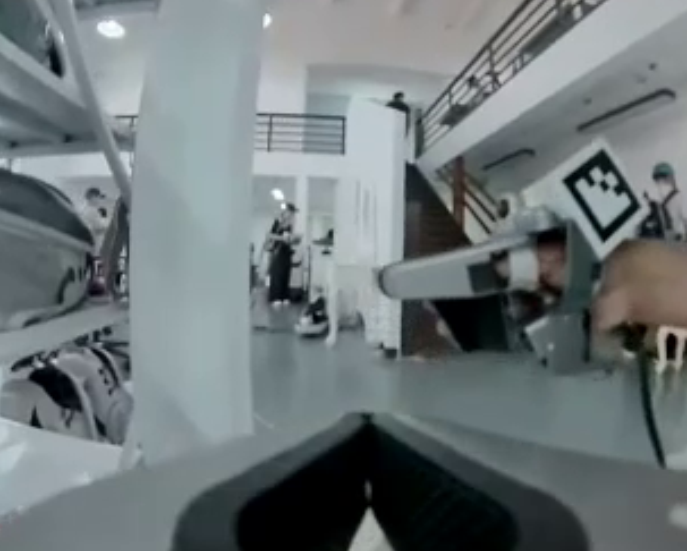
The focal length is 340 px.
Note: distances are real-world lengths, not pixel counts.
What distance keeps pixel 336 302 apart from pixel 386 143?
1.404m

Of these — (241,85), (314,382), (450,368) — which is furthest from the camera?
(450,368)

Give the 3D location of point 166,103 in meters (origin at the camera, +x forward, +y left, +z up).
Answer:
(0.620, 0.372, 0.355)

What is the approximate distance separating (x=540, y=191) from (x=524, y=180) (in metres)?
4.688

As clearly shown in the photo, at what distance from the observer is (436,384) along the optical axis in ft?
6.949

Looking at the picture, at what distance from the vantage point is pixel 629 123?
2575 millimetres

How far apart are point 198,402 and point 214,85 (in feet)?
2.161

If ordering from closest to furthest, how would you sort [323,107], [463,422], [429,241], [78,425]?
[78,425], [463,422], [429,241], [323,107]

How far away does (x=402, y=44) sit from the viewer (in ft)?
15.809

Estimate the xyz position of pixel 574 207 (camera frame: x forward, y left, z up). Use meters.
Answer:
(0.194, -0.151, 0.043)

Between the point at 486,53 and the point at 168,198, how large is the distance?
4491 millimetres

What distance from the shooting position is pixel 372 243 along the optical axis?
120.93 inches

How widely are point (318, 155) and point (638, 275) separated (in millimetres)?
4970

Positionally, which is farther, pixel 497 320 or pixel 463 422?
pixel 463 422

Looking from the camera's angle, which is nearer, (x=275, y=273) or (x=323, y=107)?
(x=275, y=273)

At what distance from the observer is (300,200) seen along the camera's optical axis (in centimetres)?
472.8

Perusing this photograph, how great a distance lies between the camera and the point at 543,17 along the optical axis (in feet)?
8.052

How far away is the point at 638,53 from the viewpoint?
1672 millimetres

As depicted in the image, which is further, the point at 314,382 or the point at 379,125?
the point at 379,125

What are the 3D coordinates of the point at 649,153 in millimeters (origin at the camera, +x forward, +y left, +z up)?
(2415, -2852, 1099)

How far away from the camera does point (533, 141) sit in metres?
3.651

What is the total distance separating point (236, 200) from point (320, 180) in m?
4.384

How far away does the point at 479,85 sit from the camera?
12.475ft
